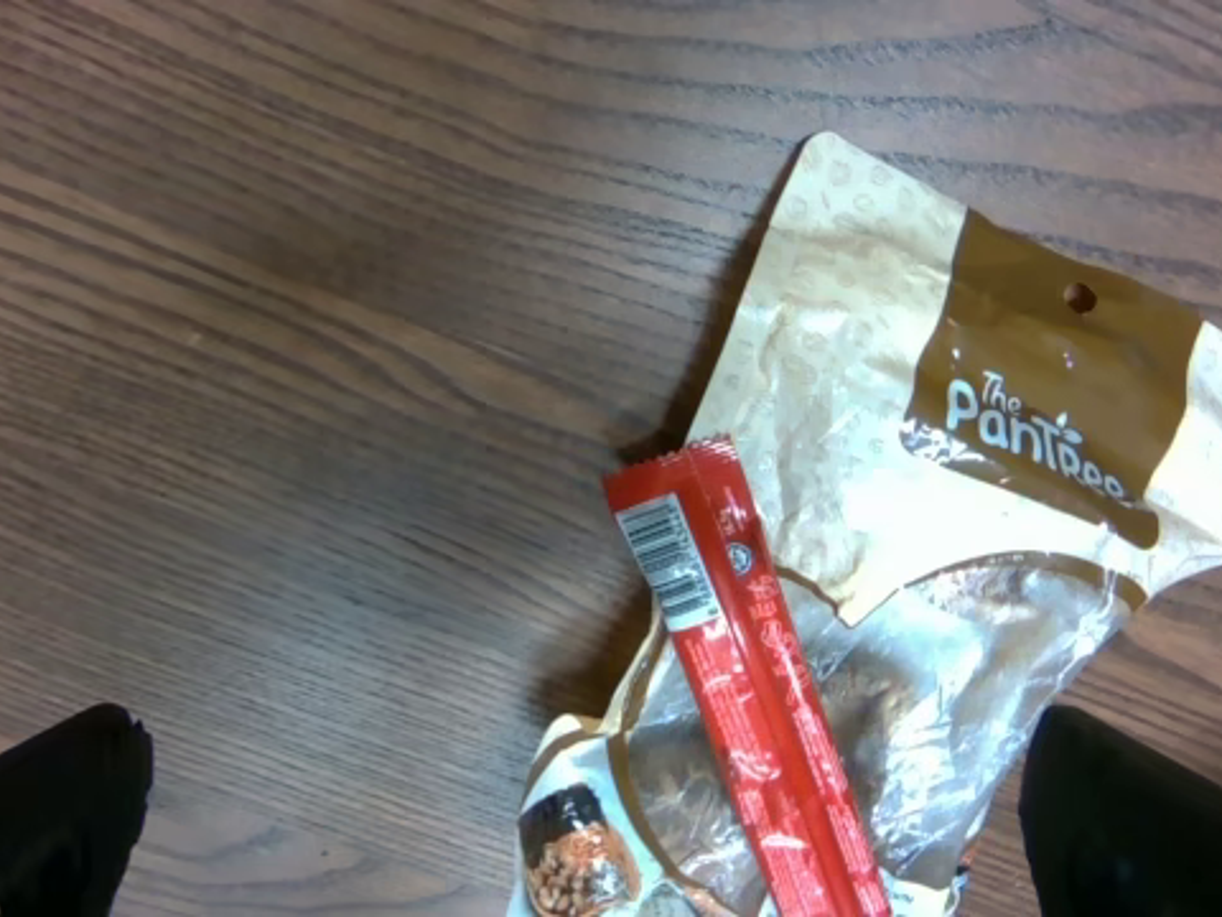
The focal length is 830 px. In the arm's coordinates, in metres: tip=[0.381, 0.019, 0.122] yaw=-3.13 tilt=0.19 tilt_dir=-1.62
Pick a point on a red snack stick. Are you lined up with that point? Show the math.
Red snack stick: pixel (678, 497)
Going straight down, the gripper lands at: (561, 458)
Gap right in the picture ~ 0.029 m
Gap up in the picture ~ -0.004 m
Picture right, in the arm's axes = (cos(yaw), sin(yaw)) = (cos(-3.13), sin(-3.13)) = (-1.000, -0.012)
Picture up, in the arm's axes = (-sin(yaw), cos(yaw)) = (0.012, -1.000)
Move = gap right * picture right + gap up * picture up = 0.029 * (-1.000, -0.012) + (-0.004) * (0.012, -1.000) = (-0.029, 0.004) m
Target = tip + move = (0.381, 0.019) + (-0.029, 0.004) = (0.352, 0.023) m
Distance to move = sqrt((-0.029)**2 + 0.004**2) = 0.029 m
Lined up (within 0.02 m)? 0.029 >= 0.02, so no
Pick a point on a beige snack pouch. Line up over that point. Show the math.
Beige snack pouch: pixel (1017, 436)
Going straight down, the gripper lands at: (561, 458)
Gap right in the picture ~ 0.107 m
Gap up in the picture ~ 0.013 m
Picture right, in the arm's axes = (cos(yaw), sin(yaw)) = (cos(-3.13), sin(-3.13)) = (-1.000, -0.012)
Picture up, in the arm's axes = (-sin(yaw), cos(yaw)) = (0.012, -1.000)
Move = gap right * picture right + gap up * picture up = 0.107 * (-1.000, -0.012) + 0.013 * (0.012, -1.000) = (-0.107, -0.014) m
Target = tip + move = (0.381, 0.019) + (-0.107, -0.014) = (0.274, 0.005) m
Distance to move = sqrt((-0.107)**2 + (-0.014)**2) = 0.108 m
Lined up before moving (within 0.02 m)? 0.108 >= 0.02, so no
